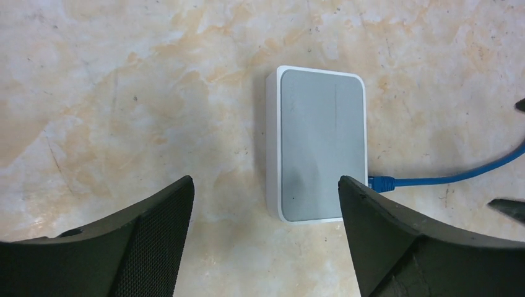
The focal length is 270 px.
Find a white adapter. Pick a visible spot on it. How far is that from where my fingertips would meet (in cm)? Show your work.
Where the fingertips would meet: at (266, 183), depth ≈ 14.9 cm
White adapter: at (316, 99), depth ≈ 17.9 cm
Forward = object depth - fingertip depth = 17.9 - 14.9 = 3.0 cm
Right of the fingertips ≈ 3.3 cm
Down from the fingertips ≈ -5.2 cm
Straight-line distance = √(forward² + right² + down²) = √(3.0² + 3.3² + (-5.2)²) = 6.9 cm
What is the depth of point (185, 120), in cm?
17.2
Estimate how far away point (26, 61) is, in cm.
14.6
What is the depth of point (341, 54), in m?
0.21
